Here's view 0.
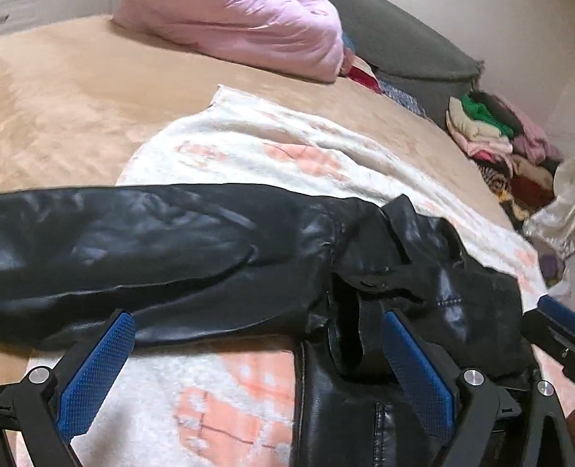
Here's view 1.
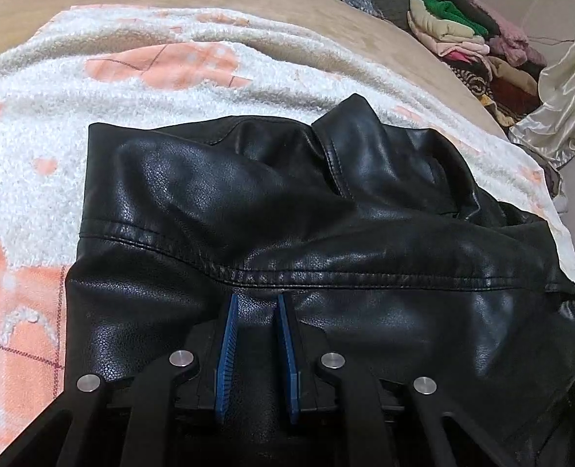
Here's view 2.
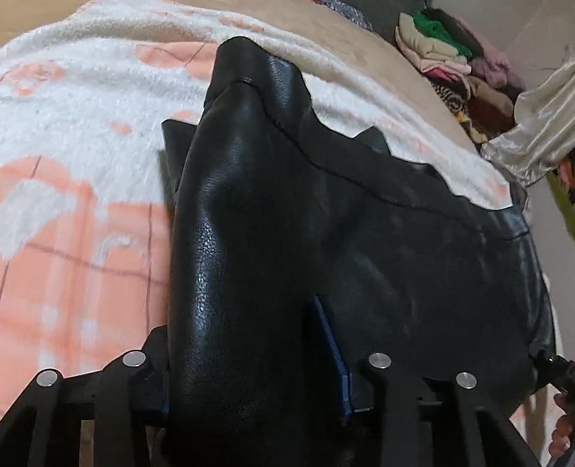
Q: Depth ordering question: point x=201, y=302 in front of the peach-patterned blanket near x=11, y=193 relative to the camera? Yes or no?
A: Yes
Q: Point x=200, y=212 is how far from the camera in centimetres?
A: Approximately 9.4 centimeters
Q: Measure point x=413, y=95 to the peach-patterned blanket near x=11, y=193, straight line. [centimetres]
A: Approximately 93.0 centimeters
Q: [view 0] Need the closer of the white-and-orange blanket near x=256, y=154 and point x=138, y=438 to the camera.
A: Point x=138, y=438
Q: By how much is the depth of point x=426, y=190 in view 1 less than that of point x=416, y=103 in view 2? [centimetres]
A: 49.8 centimeters
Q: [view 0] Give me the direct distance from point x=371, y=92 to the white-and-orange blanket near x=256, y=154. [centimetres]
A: Approximately 132.1 centimeters
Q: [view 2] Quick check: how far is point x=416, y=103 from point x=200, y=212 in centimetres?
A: Approximately 81.3 centimeters
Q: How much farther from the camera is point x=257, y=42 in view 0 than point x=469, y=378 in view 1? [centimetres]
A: 67.5 centimeters
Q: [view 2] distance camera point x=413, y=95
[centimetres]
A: Approximately 77.2 centimeters
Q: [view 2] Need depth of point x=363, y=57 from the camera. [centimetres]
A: Approximately 74.8 centimeters
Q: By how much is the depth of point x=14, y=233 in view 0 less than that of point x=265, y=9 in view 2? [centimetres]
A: 42.7 centimeters
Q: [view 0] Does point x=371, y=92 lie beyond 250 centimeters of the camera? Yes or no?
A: No
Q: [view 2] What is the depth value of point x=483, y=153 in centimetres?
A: Approximately 153.0 centimeters
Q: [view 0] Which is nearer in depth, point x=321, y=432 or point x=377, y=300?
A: Point x=321, y=432
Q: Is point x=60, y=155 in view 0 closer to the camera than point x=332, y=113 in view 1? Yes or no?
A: No
